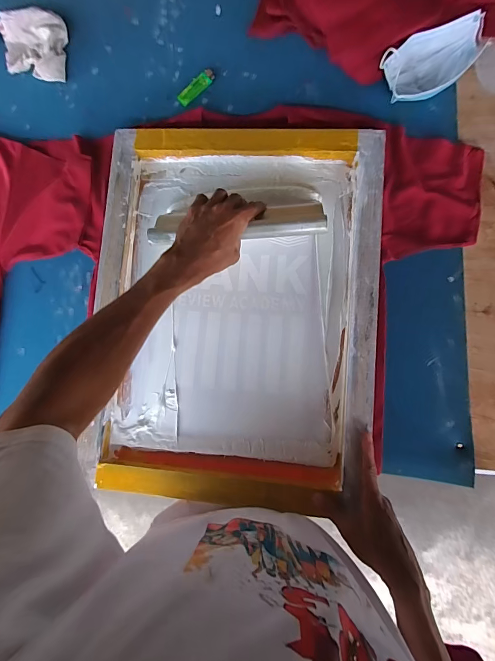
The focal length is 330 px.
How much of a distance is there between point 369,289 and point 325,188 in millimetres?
194

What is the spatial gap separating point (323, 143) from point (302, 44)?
0.758 feet

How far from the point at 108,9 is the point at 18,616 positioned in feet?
3.042

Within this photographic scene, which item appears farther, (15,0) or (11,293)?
(15,0)

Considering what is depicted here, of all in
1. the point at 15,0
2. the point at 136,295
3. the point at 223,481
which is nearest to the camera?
the point at 136,295

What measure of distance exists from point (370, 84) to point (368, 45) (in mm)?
53

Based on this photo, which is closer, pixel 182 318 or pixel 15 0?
pixel 182 318

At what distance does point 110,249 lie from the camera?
21.86 inches

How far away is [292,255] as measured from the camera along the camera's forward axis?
1.820 ft

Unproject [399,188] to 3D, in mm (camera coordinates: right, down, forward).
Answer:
(254, -238, 550)

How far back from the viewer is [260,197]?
1.733ft

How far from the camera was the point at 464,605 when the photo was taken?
1.314 meters

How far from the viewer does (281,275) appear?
1.817ft

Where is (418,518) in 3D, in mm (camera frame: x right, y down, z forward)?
(706, 776, 1367)

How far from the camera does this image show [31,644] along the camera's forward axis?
16.1 cm

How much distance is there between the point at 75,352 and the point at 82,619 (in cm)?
22.7

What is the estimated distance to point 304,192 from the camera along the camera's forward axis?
0.545m

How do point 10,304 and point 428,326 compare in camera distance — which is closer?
point 428,326

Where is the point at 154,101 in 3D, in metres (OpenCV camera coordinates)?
(-0.174, -0.430, 0.612)

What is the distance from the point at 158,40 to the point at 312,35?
0.292 metres

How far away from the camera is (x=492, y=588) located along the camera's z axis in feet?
4.339

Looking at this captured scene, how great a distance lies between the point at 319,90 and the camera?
0.585 meters

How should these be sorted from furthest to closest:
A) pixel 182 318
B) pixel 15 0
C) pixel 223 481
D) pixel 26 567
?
pixel 15 0 → pixel 182 318 → pixel 223 481 → pixel 26 567
